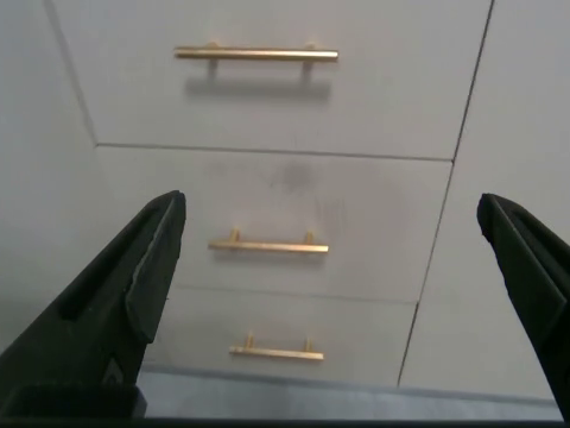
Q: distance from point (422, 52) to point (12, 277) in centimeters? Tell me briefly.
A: Straight-line distance, point (422, 52) to point (12, 277): 71.6 centimetres.
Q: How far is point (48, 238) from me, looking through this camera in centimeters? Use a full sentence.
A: The distance between the camera and point (48, 238) comes out to 59.5 centimetres.
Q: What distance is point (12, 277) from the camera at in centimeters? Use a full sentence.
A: The estimated depth of point (12, 277) from the camera is 67.3 centimetres.
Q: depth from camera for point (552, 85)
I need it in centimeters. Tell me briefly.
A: In camera coordinates, point (552, 85) has a depth of 38.2 centimetres.
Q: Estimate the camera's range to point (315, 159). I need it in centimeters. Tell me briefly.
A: The depth of point (315, 159) is 46.1 centimetres.
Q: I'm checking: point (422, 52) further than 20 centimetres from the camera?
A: Yes.
